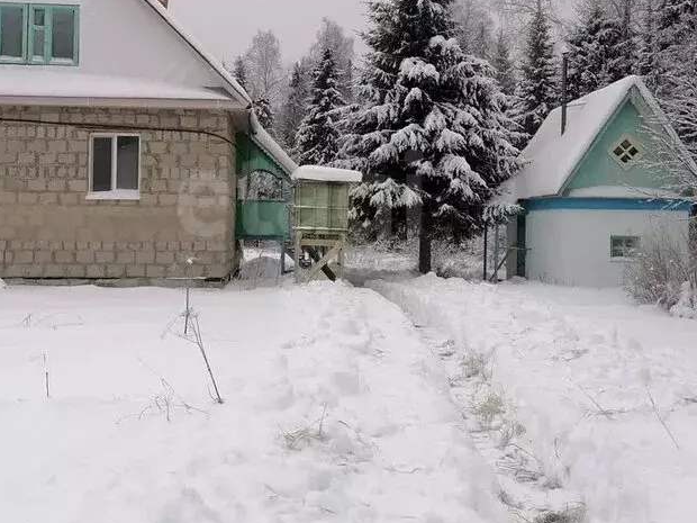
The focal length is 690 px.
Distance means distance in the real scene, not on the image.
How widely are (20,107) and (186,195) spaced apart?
3.65 metres

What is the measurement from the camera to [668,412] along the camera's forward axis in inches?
220

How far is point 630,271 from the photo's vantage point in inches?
604

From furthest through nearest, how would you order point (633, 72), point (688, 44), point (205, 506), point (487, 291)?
point (633, 72), point (688, 44), point (487, 291), point (205, 506)

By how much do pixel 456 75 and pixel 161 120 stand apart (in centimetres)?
971

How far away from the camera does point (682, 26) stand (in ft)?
64.6

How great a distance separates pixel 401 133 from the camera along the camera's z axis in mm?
19308

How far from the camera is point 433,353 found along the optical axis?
866 cm

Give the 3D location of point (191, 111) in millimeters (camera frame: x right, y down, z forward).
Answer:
(-3147, -2995, 13537)

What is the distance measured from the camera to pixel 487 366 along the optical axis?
7896 mm

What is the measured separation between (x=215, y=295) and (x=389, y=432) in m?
8.22

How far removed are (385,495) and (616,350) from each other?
4909 millimetres

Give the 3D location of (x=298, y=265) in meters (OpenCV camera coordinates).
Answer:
(-1.11, 0.08, 15.14)

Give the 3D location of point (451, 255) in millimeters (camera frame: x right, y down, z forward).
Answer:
(3967, -258, 27442)

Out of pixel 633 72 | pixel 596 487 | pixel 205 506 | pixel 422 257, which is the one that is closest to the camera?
pixel 205 506

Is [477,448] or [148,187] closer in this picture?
[477,448]

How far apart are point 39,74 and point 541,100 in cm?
2349

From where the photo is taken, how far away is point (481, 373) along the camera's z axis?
7.84 metres

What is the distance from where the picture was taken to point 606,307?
46.5ft

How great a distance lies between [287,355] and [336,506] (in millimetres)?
3397

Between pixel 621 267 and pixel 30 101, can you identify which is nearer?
pixel 30 101

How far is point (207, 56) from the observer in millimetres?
13248

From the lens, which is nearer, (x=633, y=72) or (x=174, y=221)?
(x=174, y=221)
